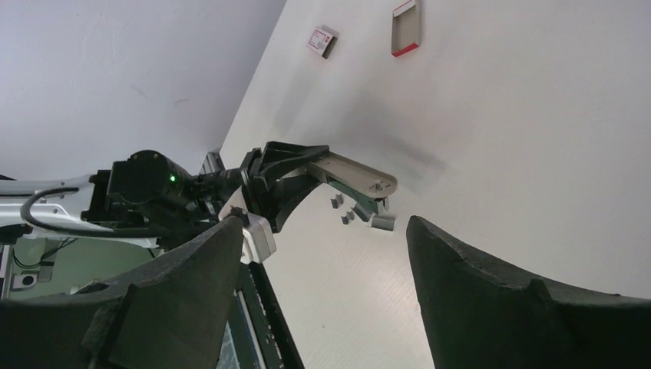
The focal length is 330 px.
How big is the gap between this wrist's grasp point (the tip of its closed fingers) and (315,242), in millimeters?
355

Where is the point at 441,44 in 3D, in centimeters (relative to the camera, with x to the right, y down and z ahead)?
(13.2, -16.5, 38.6)

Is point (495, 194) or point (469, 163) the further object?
point (469, 163)

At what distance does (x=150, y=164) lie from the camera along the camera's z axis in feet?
1.061

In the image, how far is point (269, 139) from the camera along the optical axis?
67.1cm

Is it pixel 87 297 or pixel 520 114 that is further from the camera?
pixel 520 114

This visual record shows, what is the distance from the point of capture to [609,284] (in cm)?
23.3

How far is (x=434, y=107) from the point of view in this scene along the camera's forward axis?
0.377 metres

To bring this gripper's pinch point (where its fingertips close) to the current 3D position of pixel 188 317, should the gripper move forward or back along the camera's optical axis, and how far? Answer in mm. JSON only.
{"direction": "back", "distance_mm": 60}

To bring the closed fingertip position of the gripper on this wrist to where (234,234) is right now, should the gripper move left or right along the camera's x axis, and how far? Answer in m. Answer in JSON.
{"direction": "left", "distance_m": 0.036}

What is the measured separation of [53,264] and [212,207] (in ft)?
2.837

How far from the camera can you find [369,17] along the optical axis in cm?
49.9

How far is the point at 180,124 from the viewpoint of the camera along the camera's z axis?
0.868 meters

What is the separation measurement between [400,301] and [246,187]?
0.687ft

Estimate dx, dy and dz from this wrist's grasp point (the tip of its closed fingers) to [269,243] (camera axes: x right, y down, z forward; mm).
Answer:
(-56, 40, 175)

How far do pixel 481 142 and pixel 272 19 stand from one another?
684mm

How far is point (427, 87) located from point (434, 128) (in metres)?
0.055

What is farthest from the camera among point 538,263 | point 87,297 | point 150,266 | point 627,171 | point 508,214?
point 508,214

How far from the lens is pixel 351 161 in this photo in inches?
15.19

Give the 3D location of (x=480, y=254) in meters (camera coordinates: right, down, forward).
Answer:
(0.045, 0.021, 0.098)

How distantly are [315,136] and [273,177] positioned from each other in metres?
0.198

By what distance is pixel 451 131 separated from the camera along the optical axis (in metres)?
0.354

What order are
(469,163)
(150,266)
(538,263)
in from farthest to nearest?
(469,163)
(538,263)
(150,266)

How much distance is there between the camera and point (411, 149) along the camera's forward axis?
1.284 ft

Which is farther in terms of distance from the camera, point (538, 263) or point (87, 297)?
point (538, 263)

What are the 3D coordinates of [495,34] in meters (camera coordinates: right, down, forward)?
(0.171, -0.154, 0.335)

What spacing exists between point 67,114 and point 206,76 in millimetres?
318
